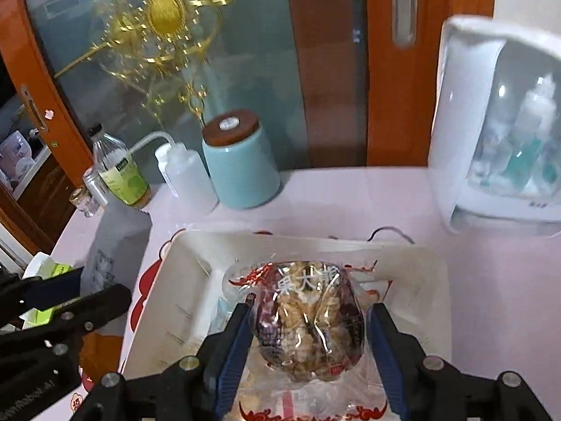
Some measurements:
Could you tell me whether the teal canister would fit into a gap 8 inches wide? Yes
